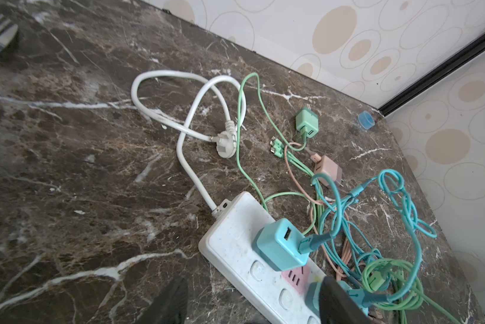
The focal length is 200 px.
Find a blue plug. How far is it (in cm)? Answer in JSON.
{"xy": [281, 243], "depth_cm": 17.8}
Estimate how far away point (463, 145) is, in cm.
60.1
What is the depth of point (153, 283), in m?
0.18
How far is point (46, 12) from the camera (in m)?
0.23
